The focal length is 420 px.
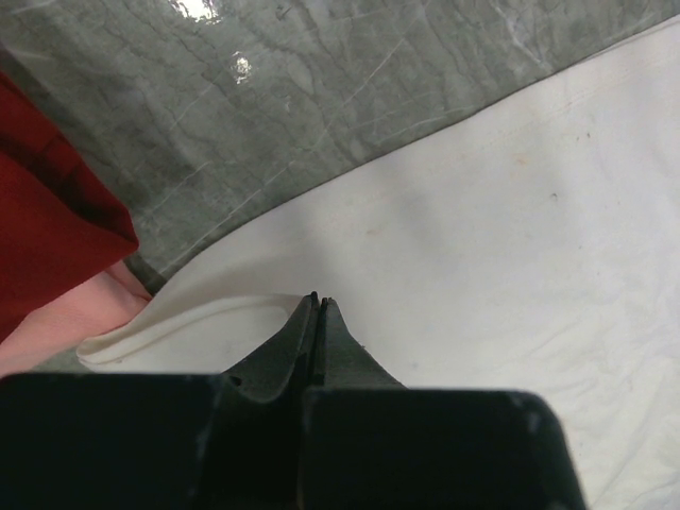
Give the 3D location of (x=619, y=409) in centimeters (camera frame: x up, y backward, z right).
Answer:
(-12.7, -34.3, 23.5)

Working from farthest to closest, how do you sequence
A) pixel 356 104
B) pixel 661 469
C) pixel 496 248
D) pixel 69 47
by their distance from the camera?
1. pixel 661 469
2. pixel 496 248
3. pixel 356 104
4. pixel 69 47

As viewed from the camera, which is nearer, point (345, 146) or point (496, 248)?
point (345, 146)

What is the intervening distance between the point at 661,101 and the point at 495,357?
17.4 centimetres

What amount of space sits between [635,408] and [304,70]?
0.382 meters

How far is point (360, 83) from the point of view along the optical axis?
0.571 ft

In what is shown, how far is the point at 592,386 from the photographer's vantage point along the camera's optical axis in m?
0.319

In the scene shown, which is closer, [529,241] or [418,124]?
[418,124]

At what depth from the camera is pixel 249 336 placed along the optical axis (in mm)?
204

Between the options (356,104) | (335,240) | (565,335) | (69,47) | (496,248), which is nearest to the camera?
(69,47)

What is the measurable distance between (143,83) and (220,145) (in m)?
0.034

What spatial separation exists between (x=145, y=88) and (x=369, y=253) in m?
0.120

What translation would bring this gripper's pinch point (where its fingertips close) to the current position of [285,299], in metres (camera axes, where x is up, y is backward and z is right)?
(-0.003, -0.056, -0.020)

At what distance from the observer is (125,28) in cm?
14.2

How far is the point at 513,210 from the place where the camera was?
0.738 feet

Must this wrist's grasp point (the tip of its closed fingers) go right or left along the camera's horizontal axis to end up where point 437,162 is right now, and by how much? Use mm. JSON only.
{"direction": "right", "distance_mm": 53}

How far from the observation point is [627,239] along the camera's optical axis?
0.859 ft

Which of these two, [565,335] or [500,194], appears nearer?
[500,194]

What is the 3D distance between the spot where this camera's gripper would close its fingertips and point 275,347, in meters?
0.054

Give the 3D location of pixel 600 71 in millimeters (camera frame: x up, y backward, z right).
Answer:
(93, -205, 131)

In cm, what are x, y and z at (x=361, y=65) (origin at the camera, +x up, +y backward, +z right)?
(7.9, -17.1, 1.0)

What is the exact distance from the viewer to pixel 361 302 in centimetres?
22.0

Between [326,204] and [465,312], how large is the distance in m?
0.113

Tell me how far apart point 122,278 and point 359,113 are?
0.119 meters

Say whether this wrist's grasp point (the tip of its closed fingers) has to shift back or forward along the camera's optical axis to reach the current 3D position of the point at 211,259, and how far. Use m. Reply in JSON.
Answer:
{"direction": "forward", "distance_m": 0.036}

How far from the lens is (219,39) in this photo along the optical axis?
152 mm

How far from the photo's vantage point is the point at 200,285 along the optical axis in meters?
0.187
